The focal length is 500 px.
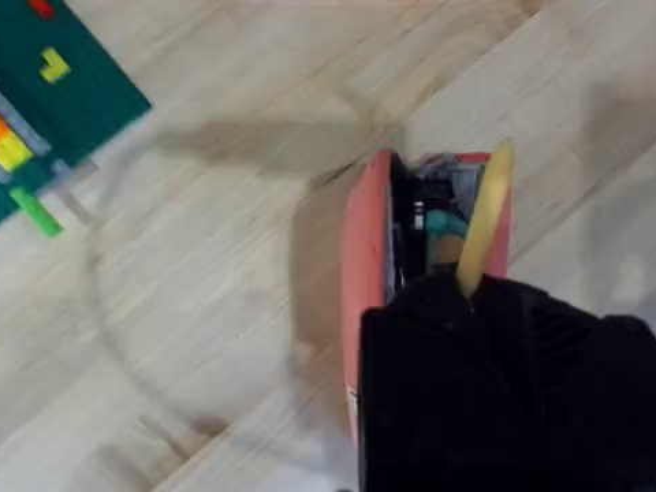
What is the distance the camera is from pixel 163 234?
1.122ft

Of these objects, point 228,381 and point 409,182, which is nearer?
point 409,182

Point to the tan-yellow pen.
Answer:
(484, 217)

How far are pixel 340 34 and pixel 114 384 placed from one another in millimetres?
287

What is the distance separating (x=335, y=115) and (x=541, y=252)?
7.33 inches

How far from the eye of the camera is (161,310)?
34.3 centimetres

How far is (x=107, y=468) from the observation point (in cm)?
34.3

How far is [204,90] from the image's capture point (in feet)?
1.123

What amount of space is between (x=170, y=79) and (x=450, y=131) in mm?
198

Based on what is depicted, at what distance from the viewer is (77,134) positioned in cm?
33.2

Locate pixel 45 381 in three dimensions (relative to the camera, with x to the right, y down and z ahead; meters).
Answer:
(-0.186, 0.090, 0.337)

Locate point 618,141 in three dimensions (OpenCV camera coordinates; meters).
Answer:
(0.225, -0.081, 0.376)

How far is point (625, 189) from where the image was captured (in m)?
0.379

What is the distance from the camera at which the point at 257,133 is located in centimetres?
34.7

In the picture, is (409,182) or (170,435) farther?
(170,435)

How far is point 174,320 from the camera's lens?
345 mm

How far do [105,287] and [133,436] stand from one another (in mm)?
103
